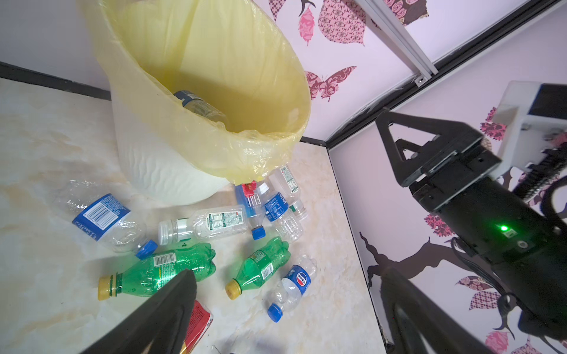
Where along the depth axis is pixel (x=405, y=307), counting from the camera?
Close to 7.5 centimetres.
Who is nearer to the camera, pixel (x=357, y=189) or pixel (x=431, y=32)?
Pixel (x=431, y=32) sits closer.
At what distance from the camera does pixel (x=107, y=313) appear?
Estimated at 30.1 centimetres.
